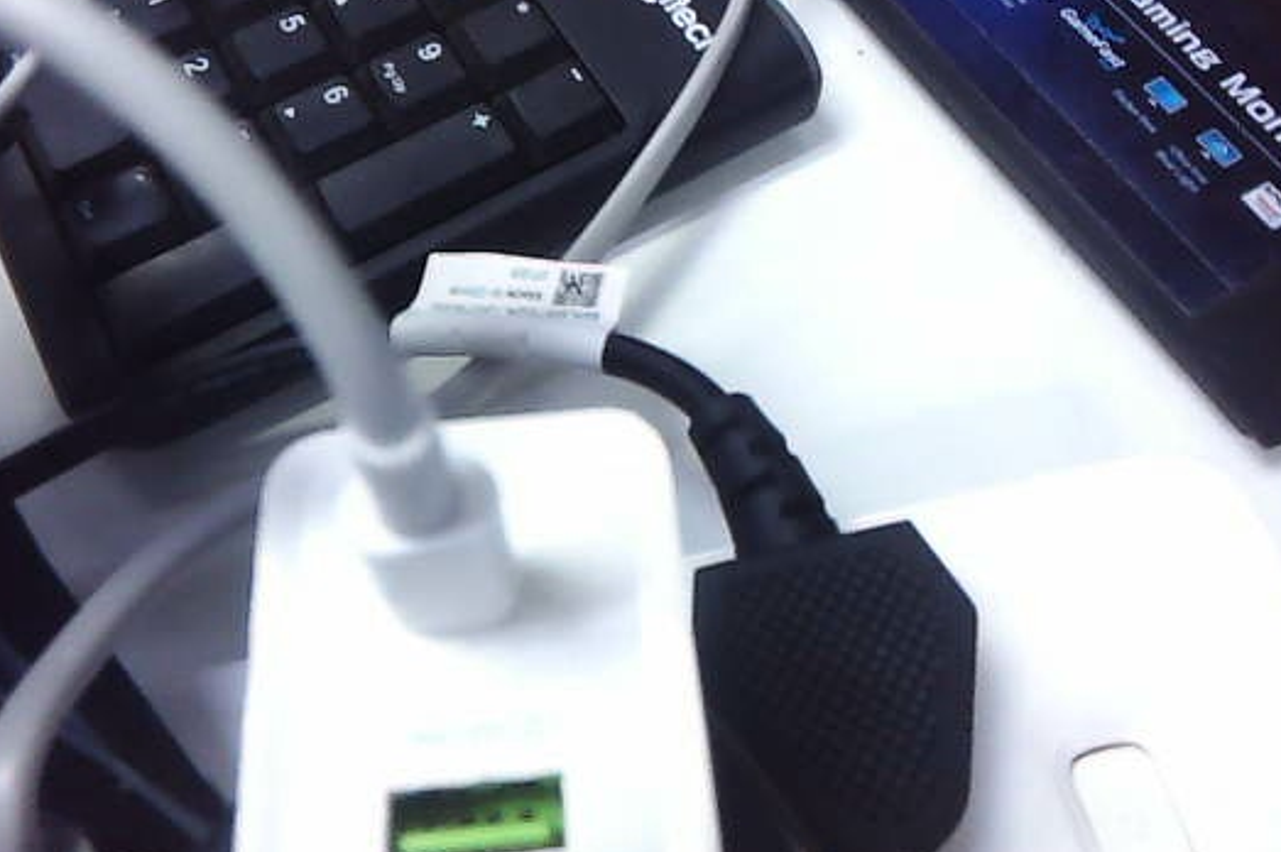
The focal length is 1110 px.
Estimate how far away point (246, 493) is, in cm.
17.9
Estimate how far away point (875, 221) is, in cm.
21.3
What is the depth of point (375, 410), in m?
0.072
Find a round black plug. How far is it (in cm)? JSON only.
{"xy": [836, 689], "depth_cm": 12.6}
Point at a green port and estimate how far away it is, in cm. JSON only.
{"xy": [473, 814], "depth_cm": 8.1}
